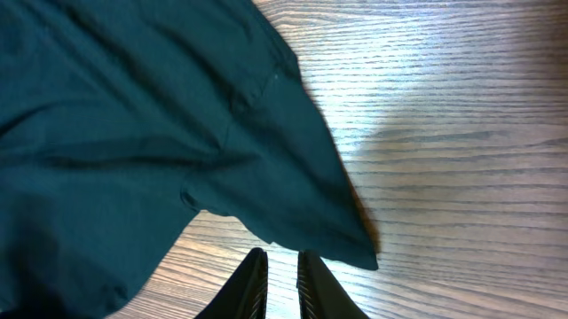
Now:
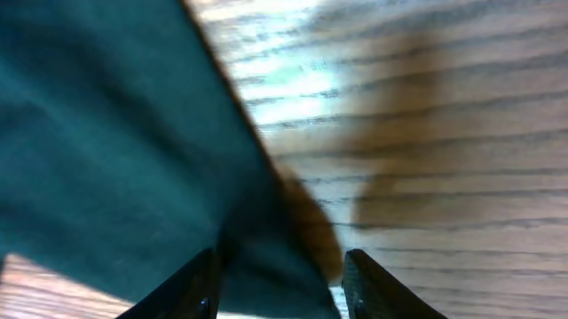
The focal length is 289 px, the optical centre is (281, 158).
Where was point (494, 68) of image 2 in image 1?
[447, 160]
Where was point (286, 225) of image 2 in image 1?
[354, 219]
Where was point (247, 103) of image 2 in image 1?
[343, 162]
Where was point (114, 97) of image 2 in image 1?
[283, 153]
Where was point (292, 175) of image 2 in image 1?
[359, 196]
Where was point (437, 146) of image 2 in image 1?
[424, 188]
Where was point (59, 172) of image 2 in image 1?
[242, 184]
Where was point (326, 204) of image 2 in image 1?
[374, 211]
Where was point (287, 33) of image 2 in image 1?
[365, 137]
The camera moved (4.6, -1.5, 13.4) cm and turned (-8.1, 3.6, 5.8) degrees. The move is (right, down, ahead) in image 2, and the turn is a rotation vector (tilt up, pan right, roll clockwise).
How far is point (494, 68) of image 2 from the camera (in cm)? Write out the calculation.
Same point in image 1: (447, 160)
Lens distortion: small
Corrected for the turn = (447, 160) rotated by (8.1, -3.6, -5.8) degrees = (423, 104)
Disparity in x = 423 - 494 = -71 px
Pixels from centre = 423 - 281 = 142 px
Depth = (focal length * move right - pixels from centre * move ahead) / disparity = (289 * 4.6 - 142 * 13.4) / (-71) = (1329.4 - 1902.8) / (-71) = -573.4 / (-71) = 8.1 cm
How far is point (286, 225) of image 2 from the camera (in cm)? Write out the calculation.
Same point in image 1: (354, 219)
Lens distortion: small
Corrected for the turn = (354, 219) rotated by (8.1, -3.6, -5.8) degrees = (337, 170)
Disparity in y = 170 - 225 = -55 px
Pixels from centre = 170 - 158 = 12 px
Depth = (focal length * move down - pixels from centre * move ahead) / disparity = (289 * (-1.5) - 12 * 13.4) / (-55) = (-433.5 - 160.8) / (-55) = -594.3 / (-55) = 10.8 cm
